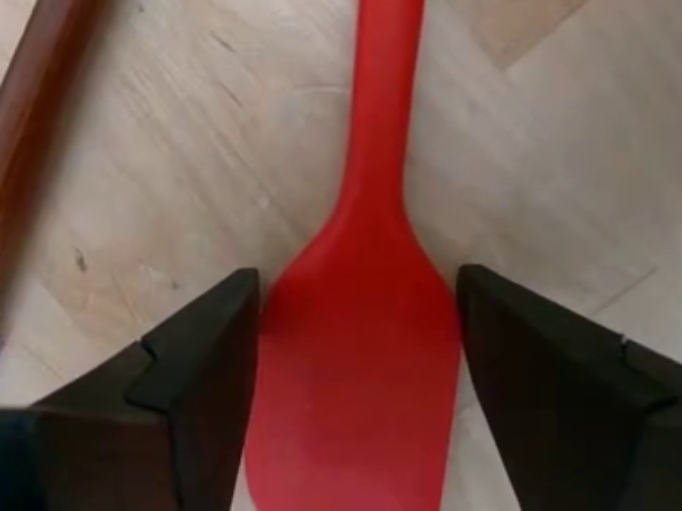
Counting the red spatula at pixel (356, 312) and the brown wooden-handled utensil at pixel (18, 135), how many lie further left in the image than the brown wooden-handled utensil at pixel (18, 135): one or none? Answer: None.
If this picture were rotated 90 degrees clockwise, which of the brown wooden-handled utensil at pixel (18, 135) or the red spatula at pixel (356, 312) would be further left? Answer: The red spatula.
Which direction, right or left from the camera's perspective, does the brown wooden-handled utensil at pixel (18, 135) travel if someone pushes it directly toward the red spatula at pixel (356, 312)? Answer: Right.
